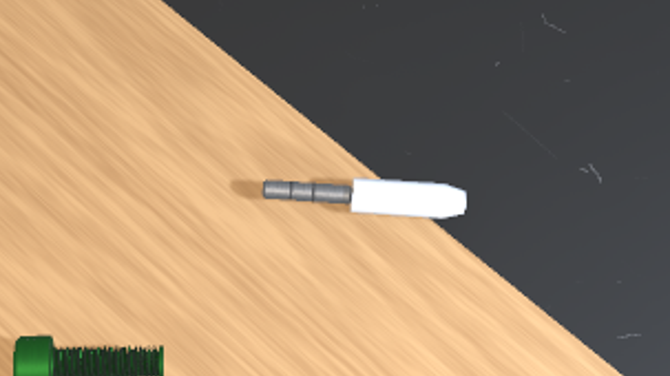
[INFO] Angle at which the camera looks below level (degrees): 58
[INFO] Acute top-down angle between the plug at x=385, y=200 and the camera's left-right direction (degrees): 2
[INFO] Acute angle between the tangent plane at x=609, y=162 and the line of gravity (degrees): 90
